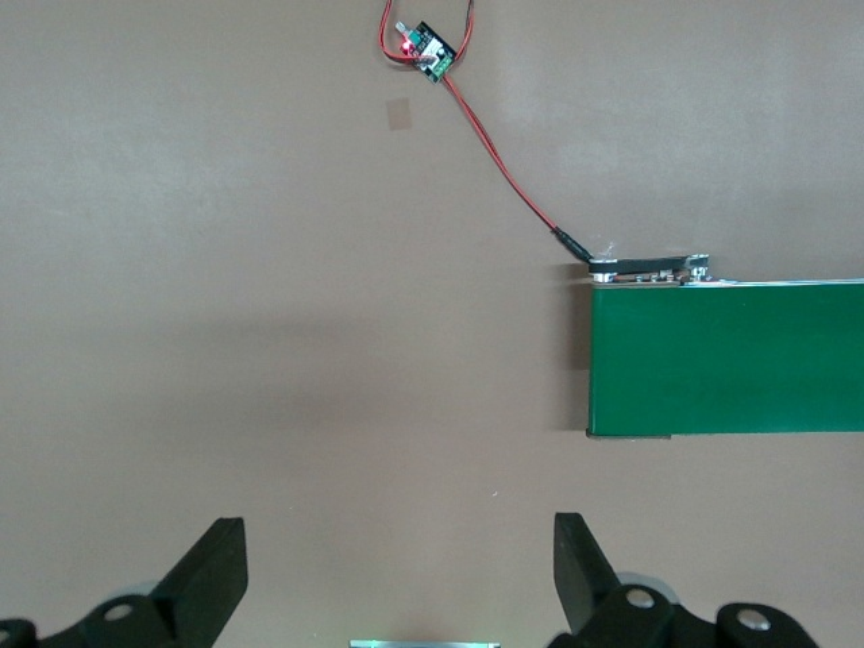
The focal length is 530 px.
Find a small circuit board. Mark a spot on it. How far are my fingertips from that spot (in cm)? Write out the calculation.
Where the fingertips would meet: at (403, 527), depth ≈ 16.4 cm
Small circuit board: at (429, 46), depth ≈ 51.8 cm
Forward = object depth − fingertip depth = 51.8 − 16.4 = 35.4 cm
Right of the fingertips ≈ 0.4 cm
Down from the fingertips ≈ -34.5 cm
Total distance = √(forward² + right² + down²) = √(35.4² + 0.4² + (-34.5)²) = 49.4 cm
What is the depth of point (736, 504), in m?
0.608
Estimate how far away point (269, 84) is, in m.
0.540
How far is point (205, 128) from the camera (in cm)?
55.3
